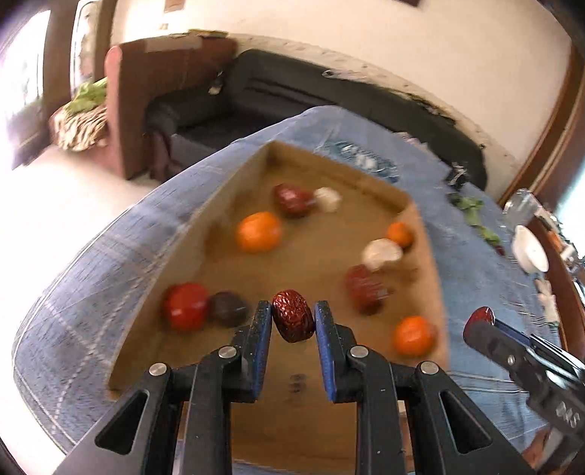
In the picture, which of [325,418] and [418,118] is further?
[418,118]

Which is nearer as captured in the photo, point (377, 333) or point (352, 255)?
point (377, 333)

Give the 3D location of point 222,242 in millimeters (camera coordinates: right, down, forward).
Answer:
(-60, 4, 191)

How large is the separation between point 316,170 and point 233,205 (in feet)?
0.418

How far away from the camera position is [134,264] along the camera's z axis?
0.148 meters

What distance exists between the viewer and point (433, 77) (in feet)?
3.425

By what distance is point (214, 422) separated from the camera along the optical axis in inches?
1.76

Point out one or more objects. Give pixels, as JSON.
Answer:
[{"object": "blue checked cloth", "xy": [87, 280]}]

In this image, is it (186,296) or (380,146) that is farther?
(380,146)

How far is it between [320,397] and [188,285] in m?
0.114

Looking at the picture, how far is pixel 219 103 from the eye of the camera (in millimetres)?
1238

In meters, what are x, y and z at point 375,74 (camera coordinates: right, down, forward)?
(0.543, -1.086, 1.188)

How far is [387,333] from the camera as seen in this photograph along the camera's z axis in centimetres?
17.3

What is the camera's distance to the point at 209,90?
1228 mm

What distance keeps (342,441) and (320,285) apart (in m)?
0.126

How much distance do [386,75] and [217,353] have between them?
1.689 m

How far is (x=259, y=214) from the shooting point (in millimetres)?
187

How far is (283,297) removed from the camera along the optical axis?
0.384ft
